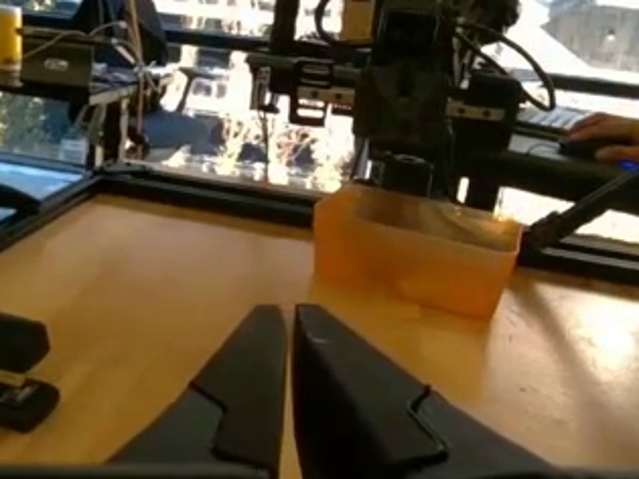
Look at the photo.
Give an estimate of the distance between point (591, 238) and point (126, 49). Measure in centimetres. Answer in JSON.
Answer: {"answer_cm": 197.9}
More than 100 cm between the camera and point (126, 49)? Answer in JSON.
Answer: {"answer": true}
does point (406, 419) sit closer to the lens than point (187, 256) does
Answer in JSON.
Answer: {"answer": true}
Is it point (591, 238) or point (366, 270) that's farther from the camera? Answer in JSON.
Answer: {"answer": "point (591, 238)"}
Is point (431, 189) less than 56 cm away from where the picture was taken? Answer in JSON.
Answer: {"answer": false}
Please tell me the depth of point (595, 19) as seen from the camera. Measure in centimetres. Answer in JSON.
Answer: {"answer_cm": 315.5}
